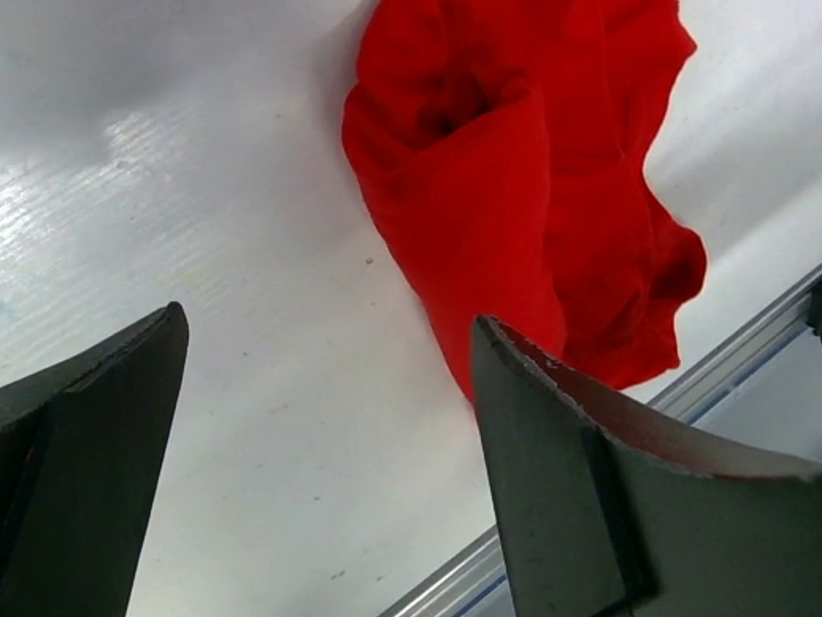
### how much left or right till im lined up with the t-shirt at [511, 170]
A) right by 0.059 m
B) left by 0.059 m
A

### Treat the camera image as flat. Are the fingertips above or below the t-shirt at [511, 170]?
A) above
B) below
B

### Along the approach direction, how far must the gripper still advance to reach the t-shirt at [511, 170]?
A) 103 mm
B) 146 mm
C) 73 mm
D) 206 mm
C

